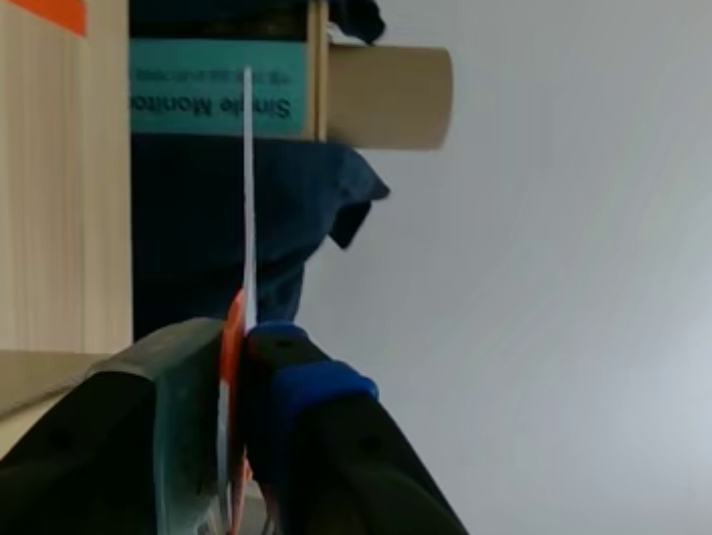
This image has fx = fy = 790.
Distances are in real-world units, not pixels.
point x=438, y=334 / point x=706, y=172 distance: 0.58 meters
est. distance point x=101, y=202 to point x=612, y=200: 0.93 meters
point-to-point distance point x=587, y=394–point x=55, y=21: 1.45 meters
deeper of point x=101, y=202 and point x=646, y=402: point x=646, y=402
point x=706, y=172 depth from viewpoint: 1.17 meters
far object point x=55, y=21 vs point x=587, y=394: point x=587, y=394
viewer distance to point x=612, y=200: 1.24 meters
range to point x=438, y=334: 1.56 meters
